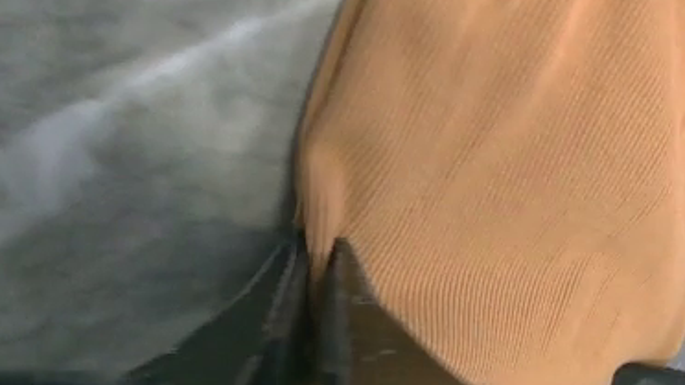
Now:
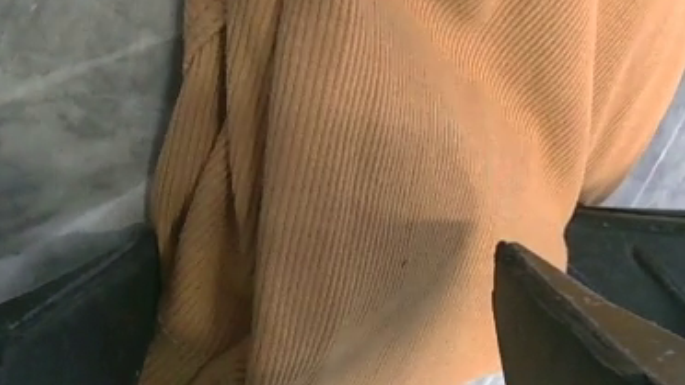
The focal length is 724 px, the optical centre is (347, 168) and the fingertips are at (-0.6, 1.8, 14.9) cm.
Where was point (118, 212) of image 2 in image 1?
[205, 61]
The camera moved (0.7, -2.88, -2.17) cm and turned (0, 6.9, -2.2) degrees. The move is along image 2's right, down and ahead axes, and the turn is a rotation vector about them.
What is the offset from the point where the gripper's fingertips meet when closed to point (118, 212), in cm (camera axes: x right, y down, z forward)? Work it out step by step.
Match in image 1: (205, 61)
Lens distortion: small
With the camera's turn undone = (205, 61) rotated by (0, -6.9, 2.2) degrees = (116, 50)
Disparity in y = 50 - 212 = -162 px
Pixels from centre = 50 - 168 = -118 px
Depth = (focal length * move down - pixels from centre * move ahead) / disparity = (724 * (-2.88) - (-118) * (-2.17)) / (-162) = (-2085.12 - 256.06) / (-162) = -2341.18 / (-162) = 14.5 cm
Right of the camera = (x - centre x) * depth / focal length = (118 - 347) * 14.5 / 724 = -4.6 cm
Down from the camera = (y - centre y) * depth / focal length = (212 - 168) * 14.5 / 724 = 0.9 cm
Offset = (right, down, depth) - fingertips = (-4.6, 0.9, 14.5) - (-0.6, 1.8, 14.9) = (-4.0, -0.9, -0.4) cm
Is that point where the fingertips would close? maybe
